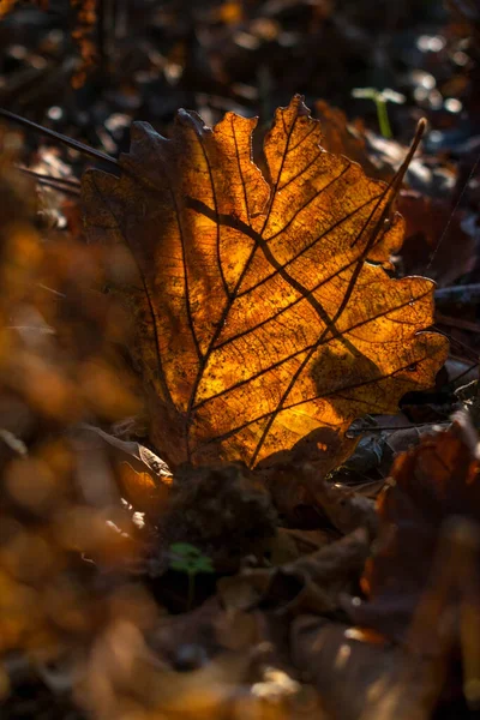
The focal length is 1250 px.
Width across the fallen leaf near x=259, y=288, please. Answer in inches. Answer: Looks like 3.3 inches.
Let me know the depth of the fallen leaf near x=259, y=288. Answer in inches. Answer: The fallen leaf near x=259, y=288 sits about 13.6 inches away.
Guess how far the green sprout near x=190, y=564 is from the lens. Answer in inches. Answer: I'd estimate 11.8 inches.
What distance is there between the green sprout near x=190, y=564 and the fallen leaf near x=259, y=288, in inches? Answer: The distance is about 3.3 inches.
